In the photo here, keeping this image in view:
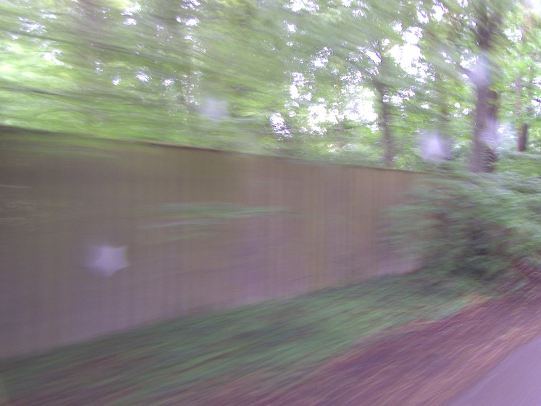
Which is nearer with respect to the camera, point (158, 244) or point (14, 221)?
point (14, 221)

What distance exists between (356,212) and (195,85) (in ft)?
13.7

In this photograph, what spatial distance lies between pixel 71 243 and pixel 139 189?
0.79 meters

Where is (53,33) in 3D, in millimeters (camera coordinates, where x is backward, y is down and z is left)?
(-1702, -755, 1001)

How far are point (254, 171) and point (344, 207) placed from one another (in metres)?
1.86

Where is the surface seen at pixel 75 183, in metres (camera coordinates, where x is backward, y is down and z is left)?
(-3.50, -0.18, 1.84)

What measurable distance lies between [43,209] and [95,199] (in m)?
0.43

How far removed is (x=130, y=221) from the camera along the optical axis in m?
3.76

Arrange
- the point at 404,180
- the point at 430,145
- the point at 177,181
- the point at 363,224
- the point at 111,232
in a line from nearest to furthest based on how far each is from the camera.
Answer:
the point at 111,232, the point at 177,181, the point at 363,224, the point at 404,180, the point at 430,145

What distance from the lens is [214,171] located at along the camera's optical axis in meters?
4.38

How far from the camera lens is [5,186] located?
3.19m

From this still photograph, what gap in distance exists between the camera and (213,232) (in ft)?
14.4

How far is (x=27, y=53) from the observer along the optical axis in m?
1.90

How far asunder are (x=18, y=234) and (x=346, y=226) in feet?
14.0

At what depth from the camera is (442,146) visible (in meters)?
12.6

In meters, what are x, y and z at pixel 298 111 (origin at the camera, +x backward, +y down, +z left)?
(-3.52, -0.88, -0.29)

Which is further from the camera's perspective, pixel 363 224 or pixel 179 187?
pixel 363 224

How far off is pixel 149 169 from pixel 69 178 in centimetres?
74

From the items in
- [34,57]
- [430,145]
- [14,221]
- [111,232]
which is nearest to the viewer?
[34,57]

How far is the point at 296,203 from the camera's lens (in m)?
5.15

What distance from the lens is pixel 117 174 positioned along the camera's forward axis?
12.2 ft

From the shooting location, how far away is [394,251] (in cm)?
655

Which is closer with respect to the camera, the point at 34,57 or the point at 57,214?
the point at 34,57
